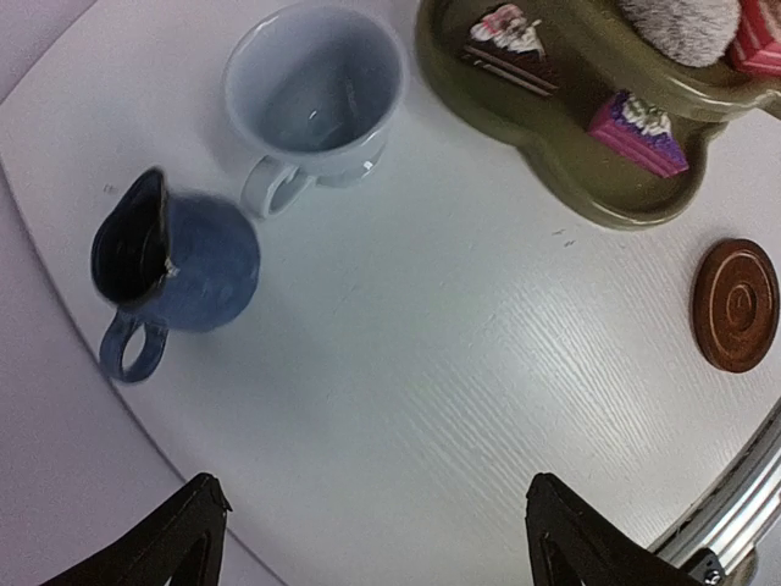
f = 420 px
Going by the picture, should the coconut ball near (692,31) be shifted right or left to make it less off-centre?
left
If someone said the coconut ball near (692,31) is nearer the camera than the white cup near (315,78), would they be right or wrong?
right
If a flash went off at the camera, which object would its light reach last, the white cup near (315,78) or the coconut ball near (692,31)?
the white cup
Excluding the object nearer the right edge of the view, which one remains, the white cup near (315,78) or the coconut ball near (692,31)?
the white cup
